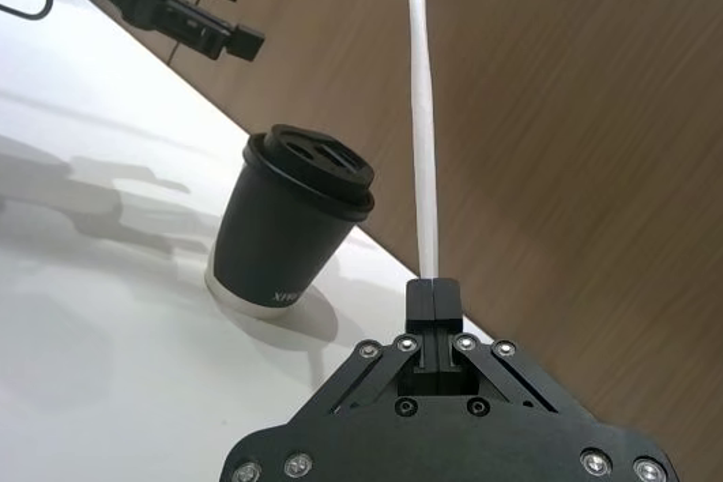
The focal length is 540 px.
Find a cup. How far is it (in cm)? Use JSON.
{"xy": [286, 228], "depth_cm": 30.5}
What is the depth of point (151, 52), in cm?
72.6
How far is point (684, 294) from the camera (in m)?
0.432
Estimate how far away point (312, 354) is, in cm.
33.5
